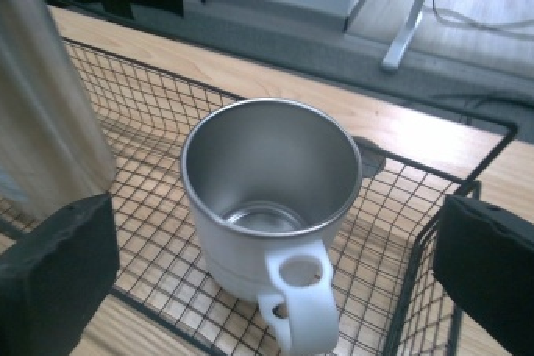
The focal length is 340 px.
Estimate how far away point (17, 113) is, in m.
0.188
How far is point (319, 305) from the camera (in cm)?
13.5
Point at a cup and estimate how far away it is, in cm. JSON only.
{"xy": [270, 169], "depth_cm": 23.1}
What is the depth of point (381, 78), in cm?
141.9
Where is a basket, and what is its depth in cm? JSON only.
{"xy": [400, 316], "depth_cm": 21.7}
